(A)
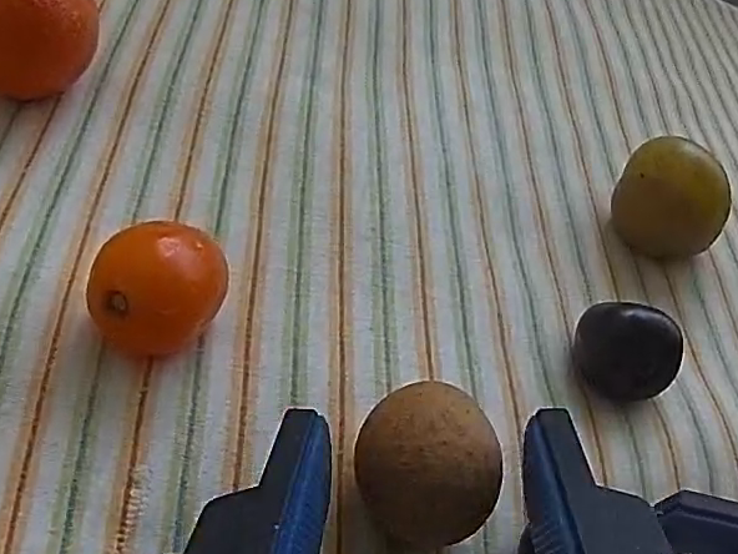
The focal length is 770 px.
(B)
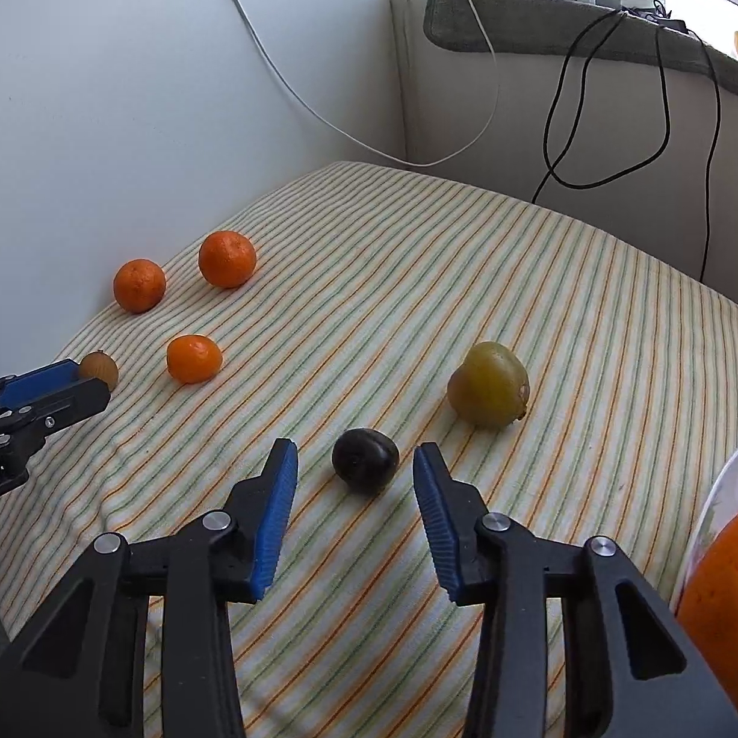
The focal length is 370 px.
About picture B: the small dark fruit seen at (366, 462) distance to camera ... 13 cm
